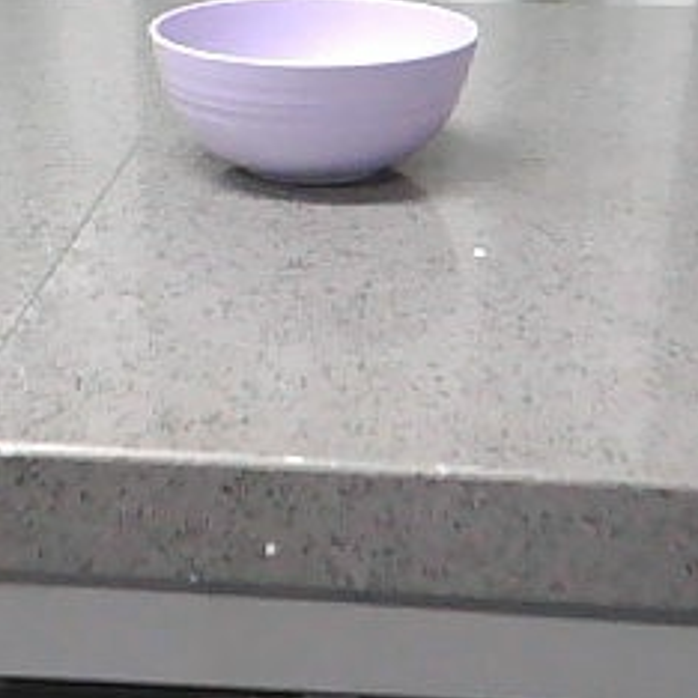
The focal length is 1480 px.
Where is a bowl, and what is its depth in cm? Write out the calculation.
Position in the image: (299, 85)
Edge pixels: (165, 89), (460, 89)
Apparent span = 460 − 165 = 295 px
Actual span ≈ 11.4 cm
Depth = focal length × actual span ÷ apparent span = 1480 × 11.4 ÷ 295 = 57.2 cm
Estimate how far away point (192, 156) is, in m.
0.631
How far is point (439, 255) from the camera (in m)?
0.527
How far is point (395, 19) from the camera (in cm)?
64.5
